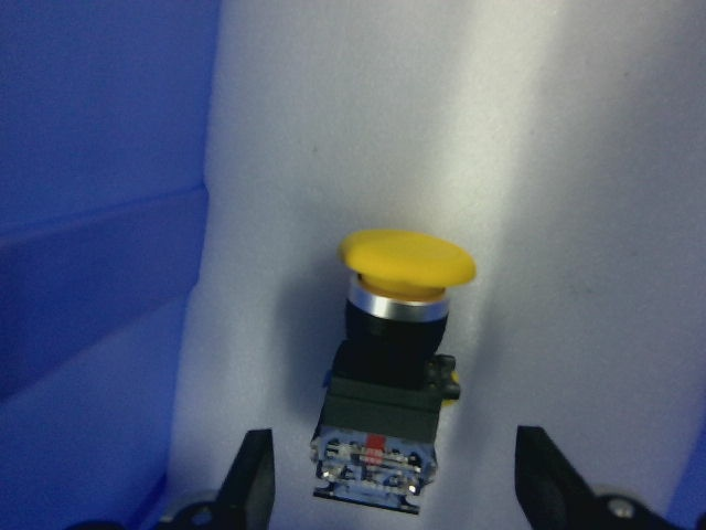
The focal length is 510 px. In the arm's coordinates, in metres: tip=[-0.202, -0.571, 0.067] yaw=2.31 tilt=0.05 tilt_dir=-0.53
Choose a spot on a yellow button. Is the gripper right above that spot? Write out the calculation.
Yellow button: at (413, 265)
Going straight down, the gripper lands at: (392, 448)
Gap right in the picture ≈ 0.007 m
Gap up in the picture ≈ 0.057 m
Picture right, in the arm's axes = (cos(yaw), sin(yaw)) = (cos(2.31), sin(2.31)) = (-0.674, 0.739)
Picture up, in the arm's axes = (-sin(yaw), cos(yaw)) = (-0.739, -0.674)
Move = gap right × picture right + gap up × picture up = 0.007 × (-0.674, 0.739) + 0.057 × (-0.739, -0.674) = (-0.047, -0.033) m
Target = tip + move = (-0.202, -0.571) + (-0.047, -0.033) = (-0.249, -0.604) m
Distance to move = √((-0.047)² + (-0.033)²) = 0.057 m
Lined up (within 0.02 m)? 0.057 ≥ 0.02, so no
